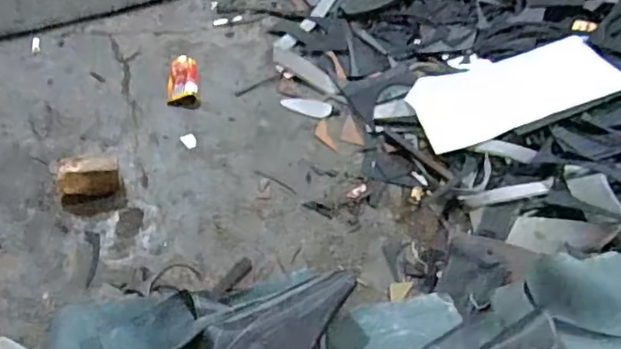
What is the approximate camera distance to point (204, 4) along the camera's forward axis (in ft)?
3.335

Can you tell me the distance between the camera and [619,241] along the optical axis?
0.730m

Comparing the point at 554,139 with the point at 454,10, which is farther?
the point at 454,10

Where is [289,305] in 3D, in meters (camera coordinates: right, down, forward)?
(-0.025, 0.134, 0.589)

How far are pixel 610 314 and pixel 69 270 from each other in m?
0.597

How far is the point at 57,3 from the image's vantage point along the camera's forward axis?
0.968m

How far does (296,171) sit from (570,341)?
1.205ft

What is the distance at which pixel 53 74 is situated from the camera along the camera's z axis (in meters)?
0.856

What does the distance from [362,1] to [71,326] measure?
2.353ft

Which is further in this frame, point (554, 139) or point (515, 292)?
point (554, 139)

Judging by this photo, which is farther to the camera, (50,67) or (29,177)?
(50,67)

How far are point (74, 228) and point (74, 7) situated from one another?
18.65 inches

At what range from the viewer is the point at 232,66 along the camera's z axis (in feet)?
3.031

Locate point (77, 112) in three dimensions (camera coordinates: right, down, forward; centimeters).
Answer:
(-34.9, -9.3, 81.2)

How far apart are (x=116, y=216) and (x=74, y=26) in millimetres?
414

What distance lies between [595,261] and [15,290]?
663 mm

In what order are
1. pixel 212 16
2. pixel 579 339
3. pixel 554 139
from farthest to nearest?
pixel 212 16, pixel 554 139, pixel 579 339

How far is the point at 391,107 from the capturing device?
872mm

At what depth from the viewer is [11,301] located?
2.011 ft

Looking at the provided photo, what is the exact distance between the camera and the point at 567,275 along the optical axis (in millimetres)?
694

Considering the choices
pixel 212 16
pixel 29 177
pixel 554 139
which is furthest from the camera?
pixel 212 16

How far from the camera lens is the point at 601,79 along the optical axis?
87.2 cm

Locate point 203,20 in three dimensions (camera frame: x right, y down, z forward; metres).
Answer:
(-0.190, -0.268, 0.987)
